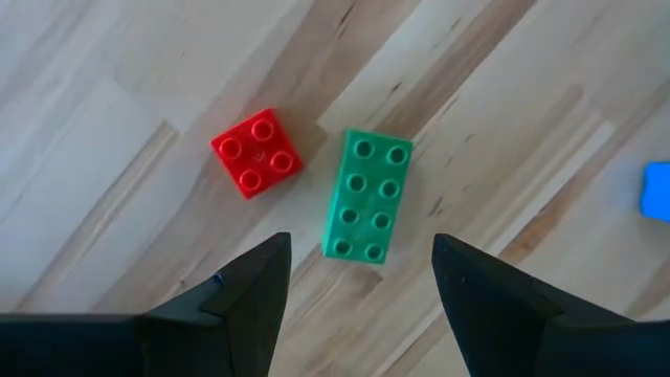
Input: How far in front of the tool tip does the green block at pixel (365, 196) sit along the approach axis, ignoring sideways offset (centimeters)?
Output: Approx. 5.3 cm.
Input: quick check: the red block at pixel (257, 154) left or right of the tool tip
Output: Confirmed: left.
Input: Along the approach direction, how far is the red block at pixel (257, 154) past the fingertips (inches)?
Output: Approx. 2.0 in.
